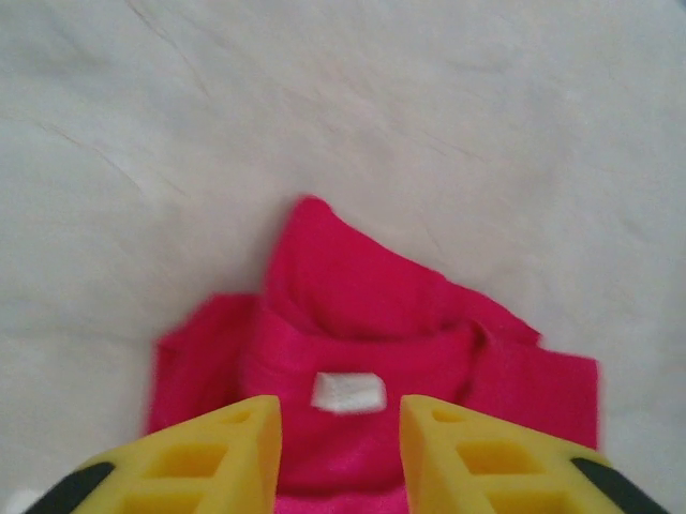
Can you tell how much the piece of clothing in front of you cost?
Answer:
No, I can't tell its price from this photo.
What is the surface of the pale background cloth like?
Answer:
It is mostly plain, with faint creases and wrinkles across it.
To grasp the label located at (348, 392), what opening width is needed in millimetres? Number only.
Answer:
17
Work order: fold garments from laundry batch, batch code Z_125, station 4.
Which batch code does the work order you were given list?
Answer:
The work order lists batch code Z_125.
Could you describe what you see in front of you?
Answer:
A crumpled, pinkish-red piece of fabric with a small white patch on it lies on a pale, lightly wrinkled surface. Two yellow gripper fingers with dark tips reach in from the bottom of the view.
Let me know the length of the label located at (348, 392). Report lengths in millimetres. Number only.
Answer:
33
